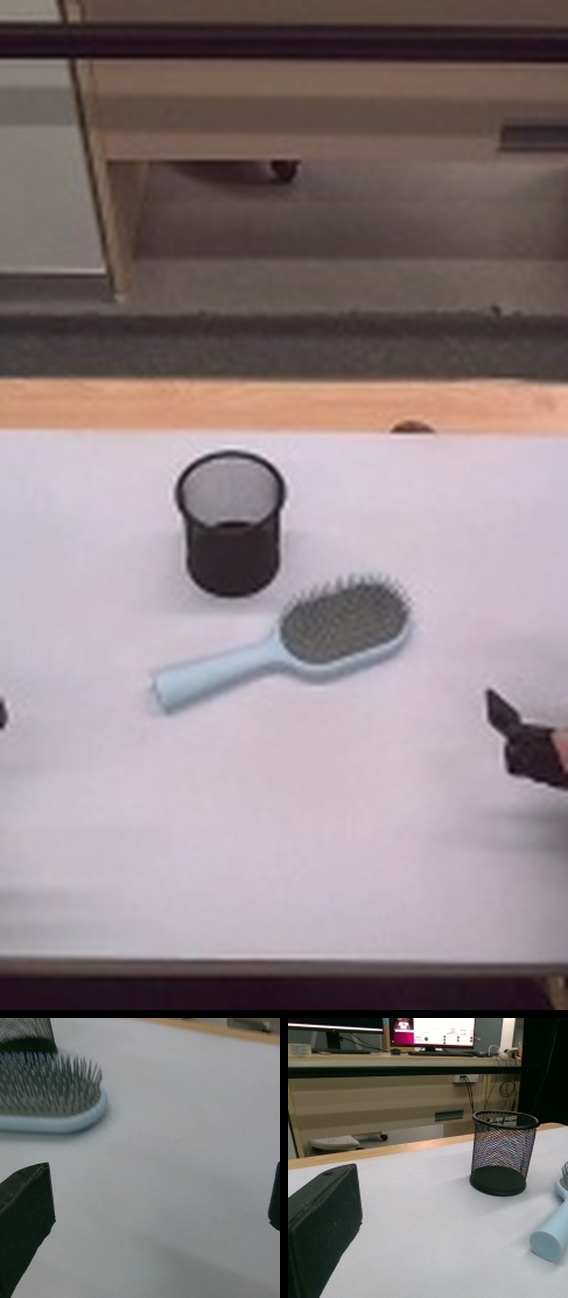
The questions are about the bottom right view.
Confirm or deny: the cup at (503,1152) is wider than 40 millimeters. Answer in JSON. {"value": true}
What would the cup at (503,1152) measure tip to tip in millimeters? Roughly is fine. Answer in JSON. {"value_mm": 125}
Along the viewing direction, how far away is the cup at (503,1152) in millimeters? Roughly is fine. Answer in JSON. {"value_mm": 322}
